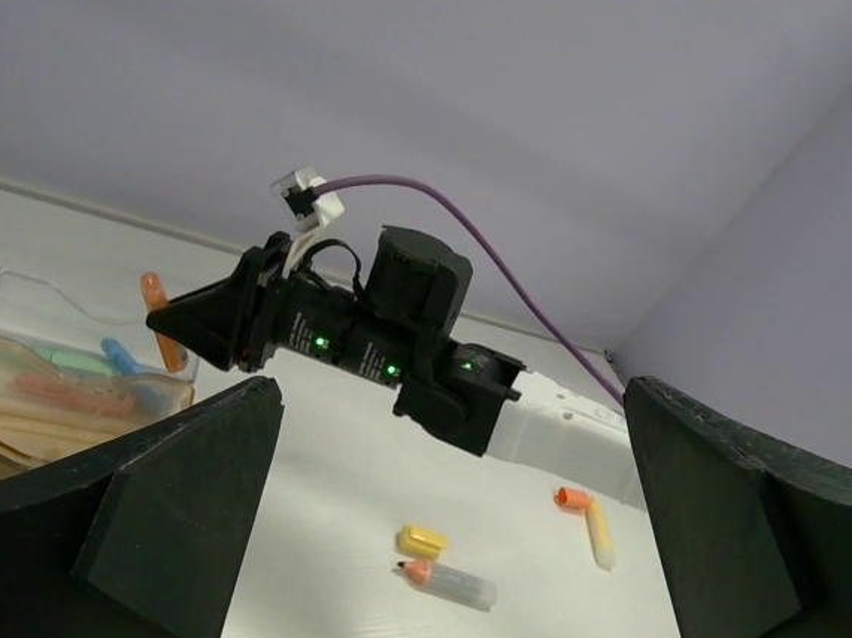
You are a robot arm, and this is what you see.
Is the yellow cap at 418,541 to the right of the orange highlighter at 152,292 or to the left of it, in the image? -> right
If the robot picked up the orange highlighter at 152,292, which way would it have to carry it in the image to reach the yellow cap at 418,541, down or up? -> down
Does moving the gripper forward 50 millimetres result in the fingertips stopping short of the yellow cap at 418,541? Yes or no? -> yes
